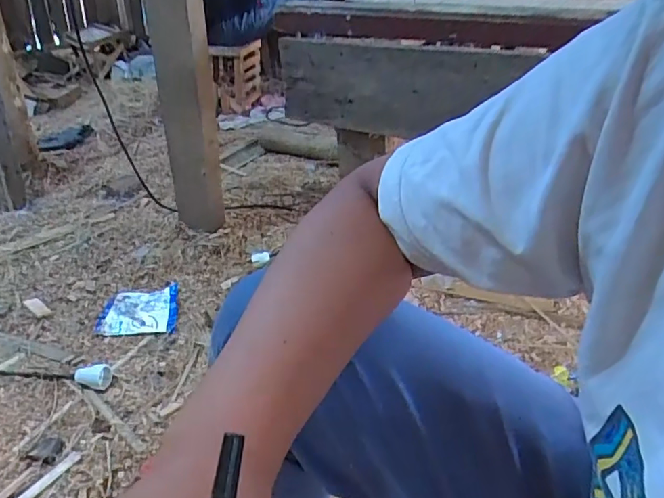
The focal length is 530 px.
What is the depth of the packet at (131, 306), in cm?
122.6
